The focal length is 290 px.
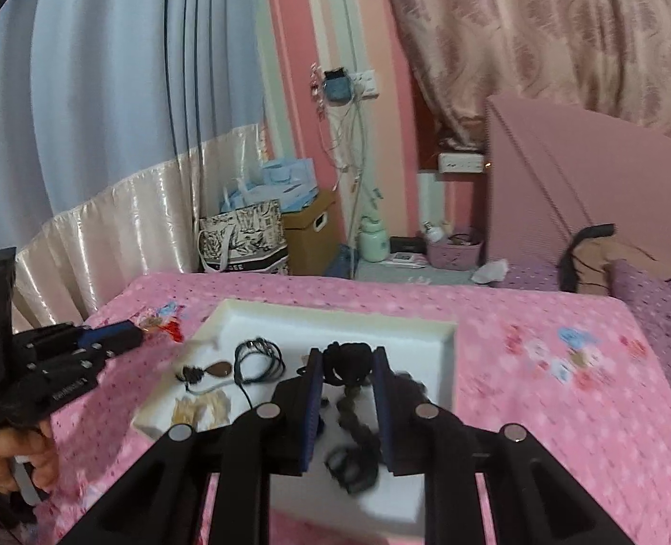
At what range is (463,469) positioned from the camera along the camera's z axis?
50 mm

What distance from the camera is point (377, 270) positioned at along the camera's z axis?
1.020 m

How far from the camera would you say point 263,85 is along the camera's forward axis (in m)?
0.900

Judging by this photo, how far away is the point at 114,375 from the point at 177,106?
59.4 cm

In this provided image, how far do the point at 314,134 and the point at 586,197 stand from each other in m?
0.951

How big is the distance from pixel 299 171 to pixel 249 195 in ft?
0.652

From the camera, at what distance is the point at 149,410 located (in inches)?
10.81

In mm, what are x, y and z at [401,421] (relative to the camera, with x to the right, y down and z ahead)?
(18, 42, 74)

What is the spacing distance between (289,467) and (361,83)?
992 mm

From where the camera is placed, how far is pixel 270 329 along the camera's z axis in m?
0.400

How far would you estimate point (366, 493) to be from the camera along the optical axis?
0.665 feet

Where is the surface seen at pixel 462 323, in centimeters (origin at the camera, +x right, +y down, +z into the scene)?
(16.1, 6.4, 34.6)

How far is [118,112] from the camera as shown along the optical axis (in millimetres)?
447

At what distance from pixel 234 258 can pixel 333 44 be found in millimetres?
759

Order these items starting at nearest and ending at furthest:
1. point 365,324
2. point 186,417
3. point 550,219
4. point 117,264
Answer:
point 186,417
point 365,324
point 117,264
point 550,219

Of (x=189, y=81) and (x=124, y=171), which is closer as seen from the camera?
(x=124, y=171)

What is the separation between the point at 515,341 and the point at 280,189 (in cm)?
86.1

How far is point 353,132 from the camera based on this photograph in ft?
3.023

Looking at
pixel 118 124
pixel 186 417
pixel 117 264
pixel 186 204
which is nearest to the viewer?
pixel 186 417

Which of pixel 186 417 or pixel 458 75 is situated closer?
pixel 186 417

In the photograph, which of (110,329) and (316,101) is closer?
(110,329)

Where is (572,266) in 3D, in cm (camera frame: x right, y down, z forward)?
(72.6, -2.5, 68.7)

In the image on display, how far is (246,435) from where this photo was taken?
0.064 meters
